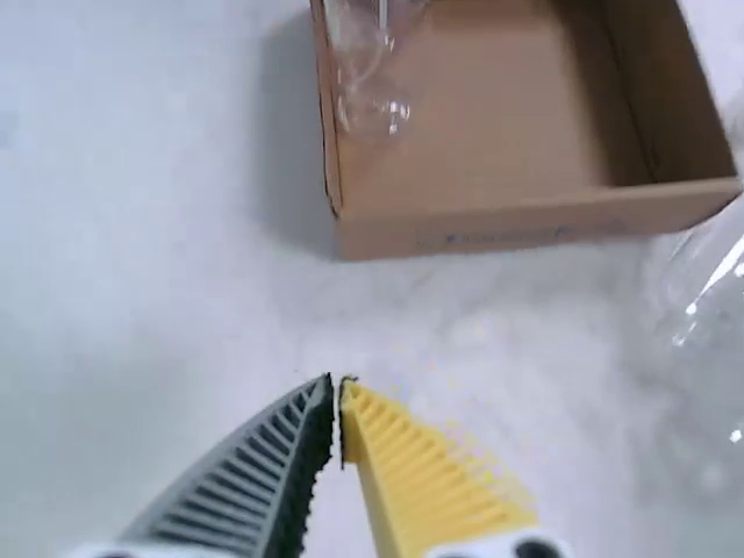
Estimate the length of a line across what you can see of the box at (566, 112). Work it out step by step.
Physical size ≈ 18.6 cm
Edge pixels: (322, 131), (714, 102)
Size in the image = √((714 − 322)² + (131 − 102)²) = 393 px
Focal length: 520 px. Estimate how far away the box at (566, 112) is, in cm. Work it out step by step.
Depth = focal length × physical size / size in the image = 520 × 18.6 / 393 = 24.6 cm
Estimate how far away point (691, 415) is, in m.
0.253
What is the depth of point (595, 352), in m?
0.261
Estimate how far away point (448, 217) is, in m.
0.237
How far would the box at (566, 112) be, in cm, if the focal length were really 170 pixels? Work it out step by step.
Depth = focal length × physical size / size in the image = 170 × 18.6 / 393 = 8.0 cm
